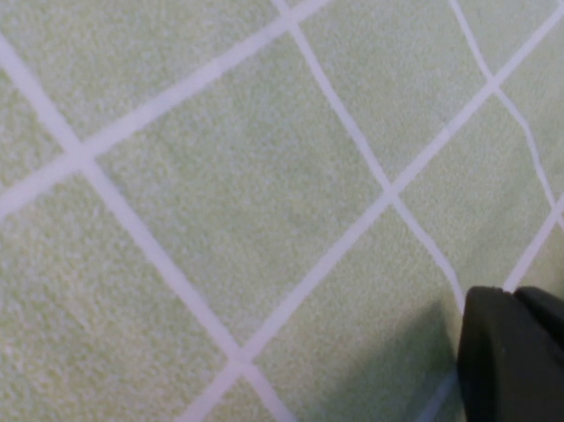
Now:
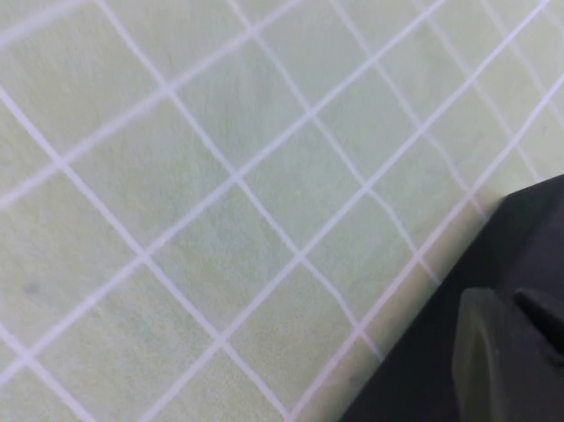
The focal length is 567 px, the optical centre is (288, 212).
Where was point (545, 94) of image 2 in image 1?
out of view
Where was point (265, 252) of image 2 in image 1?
[334, 179]
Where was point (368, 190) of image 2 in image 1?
[496, 89]
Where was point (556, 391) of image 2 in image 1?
on the gripper
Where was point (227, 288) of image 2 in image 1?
[262, 244]
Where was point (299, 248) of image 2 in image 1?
[391, 178]
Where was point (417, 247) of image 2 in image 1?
[556, 197]
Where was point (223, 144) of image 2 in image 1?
out of view
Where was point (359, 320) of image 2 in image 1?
hidden
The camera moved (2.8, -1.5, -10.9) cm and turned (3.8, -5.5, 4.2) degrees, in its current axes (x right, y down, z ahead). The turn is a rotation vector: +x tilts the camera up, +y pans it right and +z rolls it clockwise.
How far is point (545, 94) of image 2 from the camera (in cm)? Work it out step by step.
In image 1: out of view, so can't triangulate
Depth by eye ~ 32.1 cm
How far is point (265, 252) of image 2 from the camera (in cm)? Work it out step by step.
In image 1: (334, 179)
Lens distortion: small
Corrected for the turn = (334, 179) rotated by (-3.8, 5.5, -4.2) degrees = (388, 211)
Shift in x = 388 - 265 = 123 px
Pixels from centre = 388 - 288 = 100 px
Depth = (focal length * move right - pixels from centre * move ahead) / shift = (567 * 2.8 - 100 * (-10.9)) / 123 = (1587.6 - (-1090)) / 123 = 2677.6 / 123 = 21.8 cm
